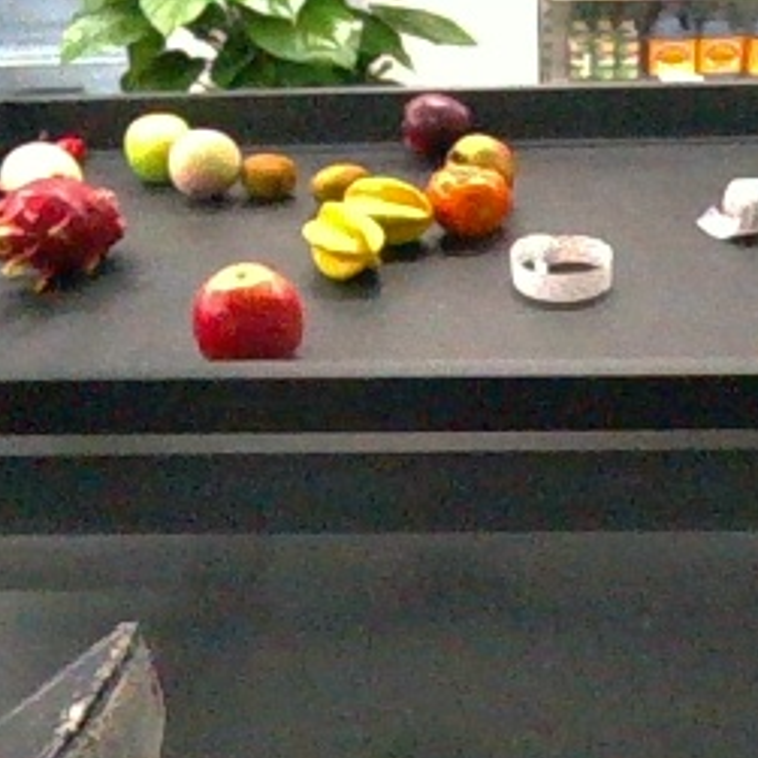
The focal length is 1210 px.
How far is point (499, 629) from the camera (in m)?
0.773
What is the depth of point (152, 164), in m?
1.422
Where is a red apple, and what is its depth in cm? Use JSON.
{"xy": [246, 312], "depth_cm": 102.9}
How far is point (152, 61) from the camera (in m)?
2.263
